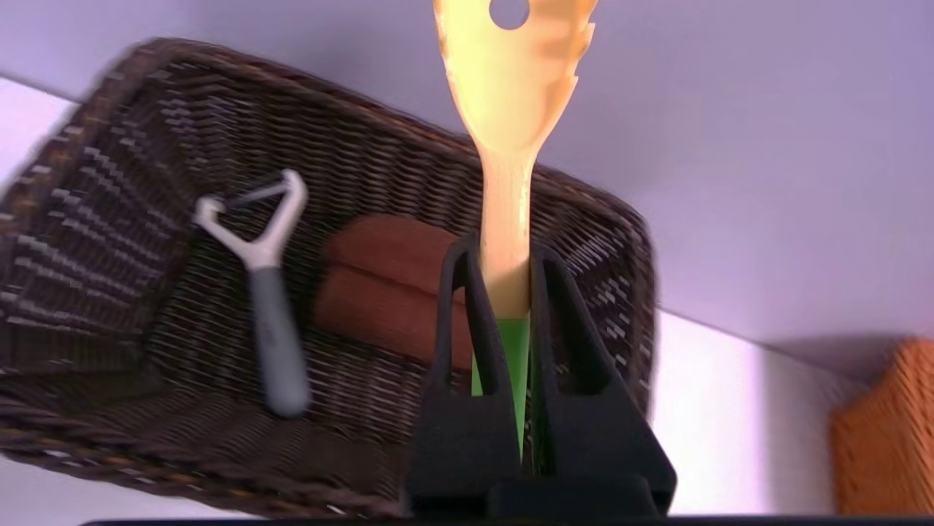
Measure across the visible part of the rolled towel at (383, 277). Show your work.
Real size ~ 7.1 cm
Endpoints: (371, 344), (396, 216)
Size in pixels = sqrt((396 - 371)**2 + (344 - 216)**2) = 130 px
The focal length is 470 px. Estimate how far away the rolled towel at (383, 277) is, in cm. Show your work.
Distance from the camera = focal length * real size / size in pixels = 470 * 7.1 / 130 = 25.7 cm
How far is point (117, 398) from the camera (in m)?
0.208
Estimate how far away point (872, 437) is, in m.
0.327
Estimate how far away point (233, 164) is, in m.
0.296
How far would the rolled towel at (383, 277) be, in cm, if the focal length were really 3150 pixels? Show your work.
Distance from the camera = focal length * real size / size in pixels = 3150 * 7.1 / 130 = 172.0 cm
